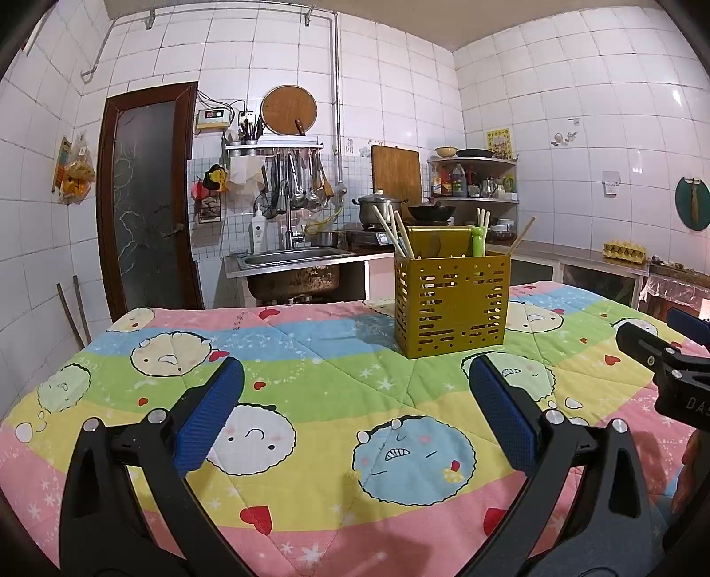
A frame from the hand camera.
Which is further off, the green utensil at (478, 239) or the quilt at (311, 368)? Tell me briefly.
I'd go with the green utensil.

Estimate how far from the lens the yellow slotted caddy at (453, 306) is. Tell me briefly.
Around 0.329 metres.

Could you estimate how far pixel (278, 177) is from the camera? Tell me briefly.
Close to 1.451 metres.

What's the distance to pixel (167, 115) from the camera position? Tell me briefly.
About 1.108 metres.

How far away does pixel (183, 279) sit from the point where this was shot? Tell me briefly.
I'd estimate 1.373 metres.

